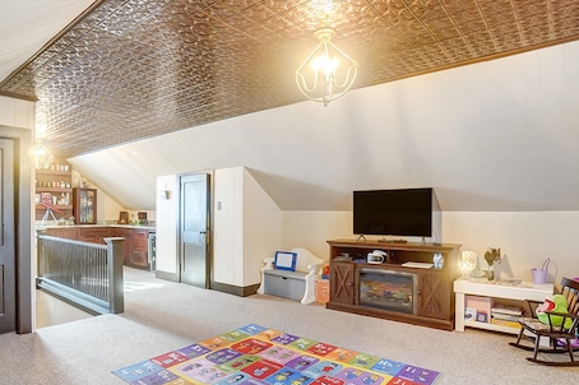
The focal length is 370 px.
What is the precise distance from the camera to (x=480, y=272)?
4442 millimetres

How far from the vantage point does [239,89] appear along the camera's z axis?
3853 mm

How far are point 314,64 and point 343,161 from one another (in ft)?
7.63

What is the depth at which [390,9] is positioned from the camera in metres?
2.39

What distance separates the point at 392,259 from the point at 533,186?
6.00ft

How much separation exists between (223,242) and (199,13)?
4.10 metres

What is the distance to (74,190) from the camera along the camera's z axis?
9150mm

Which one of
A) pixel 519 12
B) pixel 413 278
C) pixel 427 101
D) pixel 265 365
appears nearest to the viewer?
pixel 519 12

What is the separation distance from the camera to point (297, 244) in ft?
21.0

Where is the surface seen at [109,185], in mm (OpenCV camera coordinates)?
(-4468, -151, 9108)

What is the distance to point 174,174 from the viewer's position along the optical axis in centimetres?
704

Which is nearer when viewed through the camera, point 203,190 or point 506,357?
point 506,357

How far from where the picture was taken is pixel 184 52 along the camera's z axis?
302cm

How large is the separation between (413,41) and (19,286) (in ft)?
14.9

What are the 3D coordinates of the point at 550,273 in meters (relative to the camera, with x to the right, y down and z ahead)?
(3.00, 0.94, 4.28)

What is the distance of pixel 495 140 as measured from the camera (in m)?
3.80

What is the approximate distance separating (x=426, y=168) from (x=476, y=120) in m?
0.91

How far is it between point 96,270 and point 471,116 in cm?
498

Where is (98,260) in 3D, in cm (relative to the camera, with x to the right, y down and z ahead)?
(-260, 94, 494)

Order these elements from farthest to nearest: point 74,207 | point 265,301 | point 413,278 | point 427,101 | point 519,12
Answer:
point 74,207 → point 265,301 → point 413,278 → point 427,101 → point 519,12

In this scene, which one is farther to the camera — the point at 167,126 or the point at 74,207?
the point at 74,207

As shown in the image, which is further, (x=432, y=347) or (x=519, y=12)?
(x=432, y=347)

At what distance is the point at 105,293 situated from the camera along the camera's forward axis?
484 centimetres
